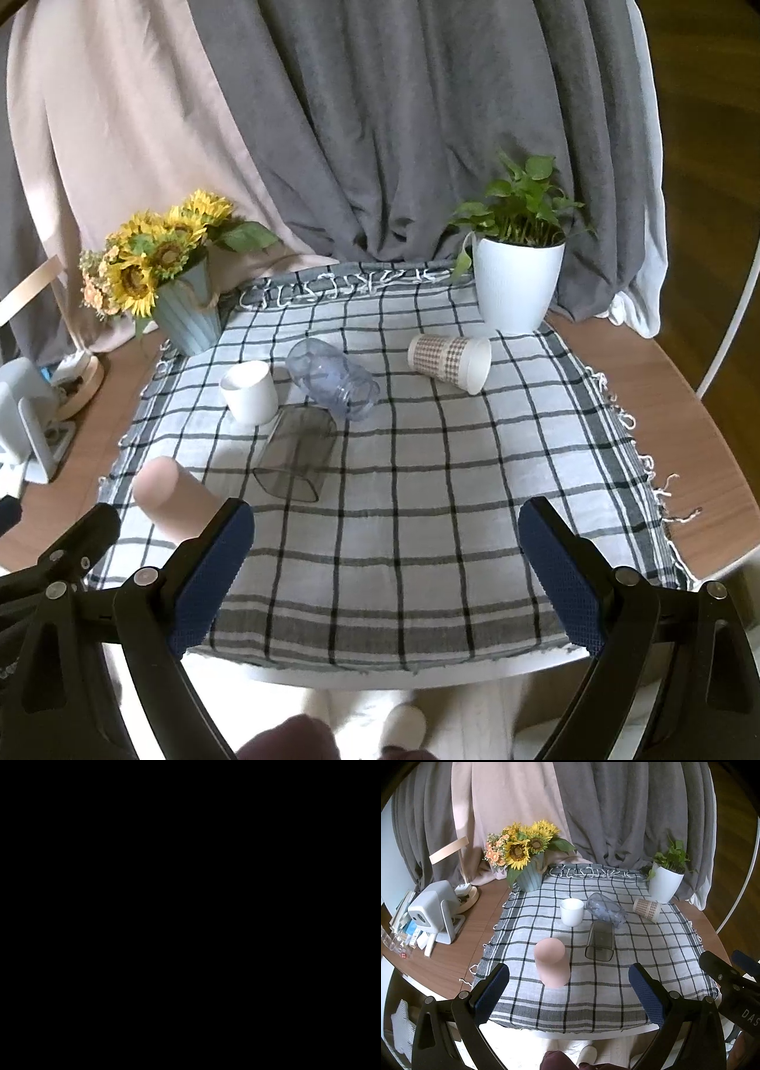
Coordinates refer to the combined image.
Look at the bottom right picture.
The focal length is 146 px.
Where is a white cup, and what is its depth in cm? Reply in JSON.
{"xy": [571, 911], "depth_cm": 38.6}
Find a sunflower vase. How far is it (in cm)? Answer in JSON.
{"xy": [529, 875], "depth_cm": 50.6}
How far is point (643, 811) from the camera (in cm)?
37.5
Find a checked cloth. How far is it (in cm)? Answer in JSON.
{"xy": [594, 994], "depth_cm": 29.2}
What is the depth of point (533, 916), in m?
0.463
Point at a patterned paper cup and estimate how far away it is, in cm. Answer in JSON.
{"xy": [647, 908], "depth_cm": 42.0}
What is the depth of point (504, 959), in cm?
35.2
